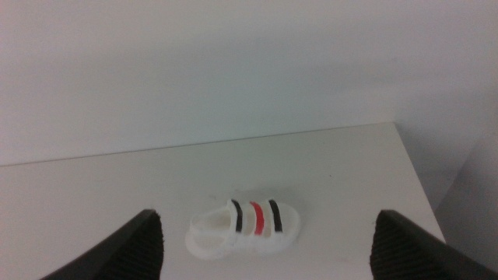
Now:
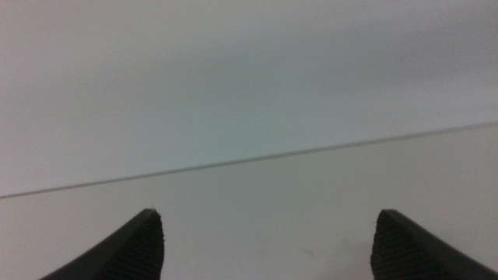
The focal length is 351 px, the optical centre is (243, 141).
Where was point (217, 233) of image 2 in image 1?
[154, 194]
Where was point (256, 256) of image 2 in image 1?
[179, 205]
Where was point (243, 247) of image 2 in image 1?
[171, 201]
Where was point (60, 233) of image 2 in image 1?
[35, 196]
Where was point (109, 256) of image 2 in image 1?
on the gripper
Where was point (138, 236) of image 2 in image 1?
on the gripper
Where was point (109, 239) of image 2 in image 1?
on the gripper
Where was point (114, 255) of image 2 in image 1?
on the gripper
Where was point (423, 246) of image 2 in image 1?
on the gripper
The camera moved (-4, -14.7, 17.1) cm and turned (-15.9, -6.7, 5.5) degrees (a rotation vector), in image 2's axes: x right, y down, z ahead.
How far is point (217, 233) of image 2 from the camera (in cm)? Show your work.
In image 1: (154, 194)
Lens distortion: small
With the camera's turn undone = (154, 194) rotated by (15.9, 6.7, -5.5) degrees = (198, 102)
Parallax in y = 102 - 233 = -131 px
Pixels from centre = 102 - 141 = -39 px
Depth = (focal length * move down - pixels from centre * move ahead) / parallax = (351 * (-14.7) - (-39) * 17.1) / (-131) = (-5159.7 - (-666.9)) / (-131) = -4492.8 / (-131) = 34.3 cm
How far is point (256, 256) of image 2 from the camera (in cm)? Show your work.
In image 1: (179, 205)
Lens distortion: small
With the camera's turn undone = (179, 205) rotated by (15.9, 6.7, -5.5) degrees = (223, 110)
Parallax in y = 110 - 256 = -146 px
Pixels from centre = 110 - 141 = -31 px
Depth = (focal length * move down - pixels from centre * move ahead) / parallax = (351 * (-14.7) - (-31) * 17.1) / (-146) = (-5159.7 - (-530.1)) / (-146) = -4629.6 / (-146) = 31.7 cm
